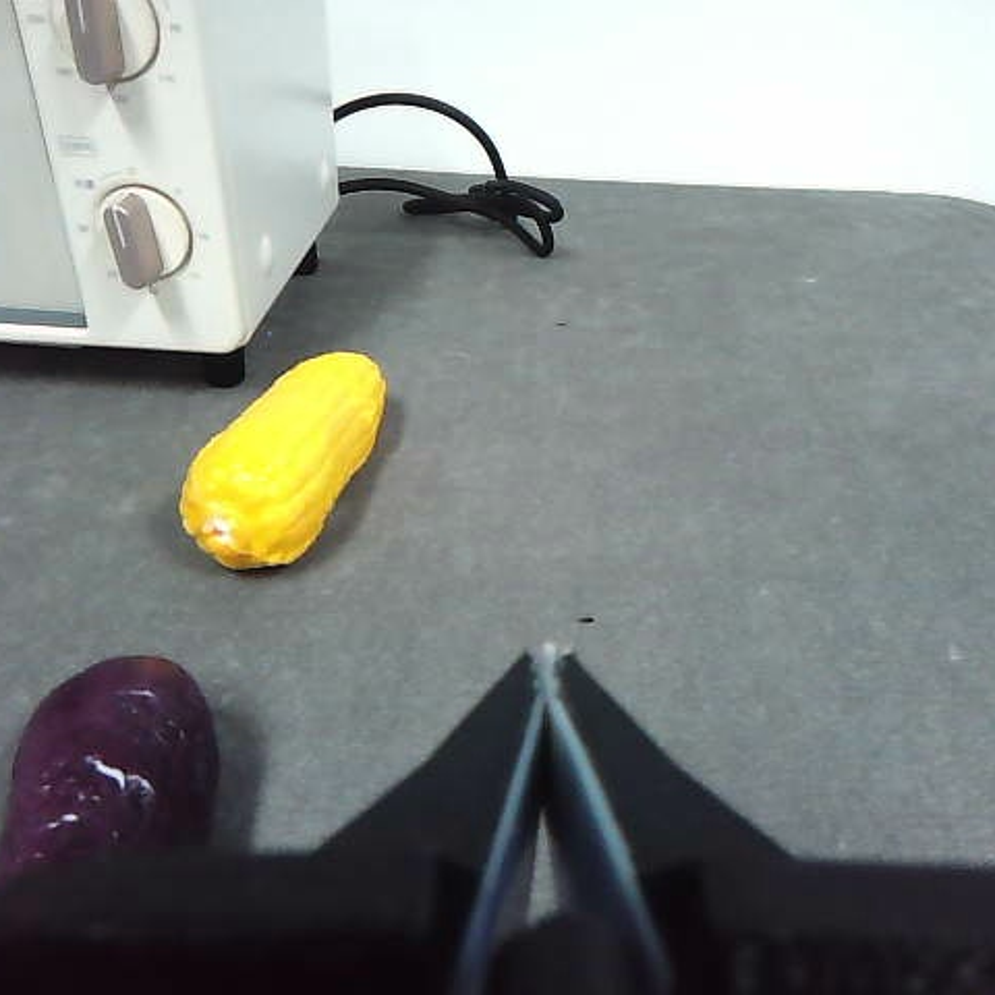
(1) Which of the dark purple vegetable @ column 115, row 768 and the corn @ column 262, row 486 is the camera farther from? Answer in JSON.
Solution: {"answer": "corn"}
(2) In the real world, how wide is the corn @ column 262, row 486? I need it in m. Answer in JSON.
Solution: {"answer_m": 0.047}
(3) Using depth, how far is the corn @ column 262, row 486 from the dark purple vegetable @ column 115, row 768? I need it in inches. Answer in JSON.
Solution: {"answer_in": 4.7}
